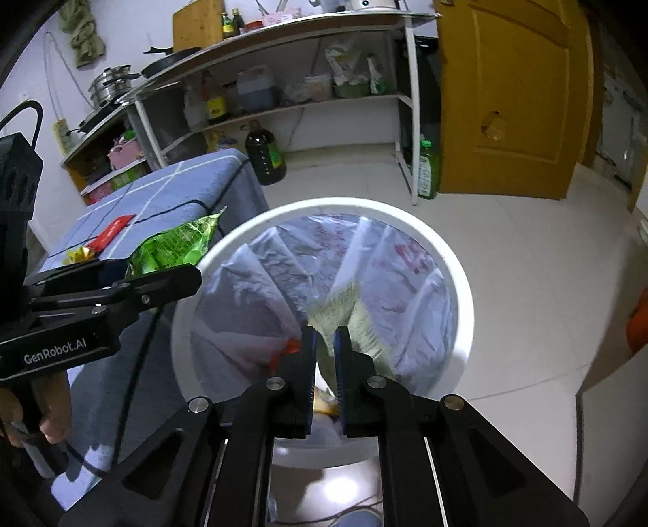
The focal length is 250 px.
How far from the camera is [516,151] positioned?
707 mm

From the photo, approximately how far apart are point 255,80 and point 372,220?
3.272 feet

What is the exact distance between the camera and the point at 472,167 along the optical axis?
31.74 inches

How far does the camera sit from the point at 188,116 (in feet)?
2.896

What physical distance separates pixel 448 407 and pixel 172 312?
226 mm

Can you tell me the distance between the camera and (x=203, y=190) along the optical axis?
0.981ft

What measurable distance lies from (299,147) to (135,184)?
0.931 meters

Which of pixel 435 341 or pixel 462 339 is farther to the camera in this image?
pixel 435 341

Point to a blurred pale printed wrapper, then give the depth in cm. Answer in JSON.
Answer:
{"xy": [352, 320], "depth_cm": 13.5}

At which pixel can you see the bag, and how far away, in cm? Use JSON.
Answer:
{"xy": [174, 247], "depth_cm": 13.2}

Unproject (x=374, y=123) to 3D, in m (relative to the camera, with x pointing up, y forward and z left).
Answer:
(0.736, 1.062, -0.254)

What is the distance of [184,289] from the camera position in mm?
123

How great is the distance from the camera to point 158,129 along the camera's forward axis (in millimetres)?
758

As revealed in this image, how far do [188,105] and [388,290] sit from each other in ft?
3.907

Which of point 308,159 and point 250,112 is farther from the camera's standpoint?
point 308,159

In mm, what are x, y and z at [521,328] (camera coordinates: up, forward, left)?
(-147, 493, -524)

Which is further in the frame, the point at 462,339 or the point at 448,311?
the point at 448,311

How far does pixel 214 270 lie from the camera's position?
9.02 inches

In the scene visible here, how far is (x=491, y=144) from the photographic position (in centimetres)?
71.7
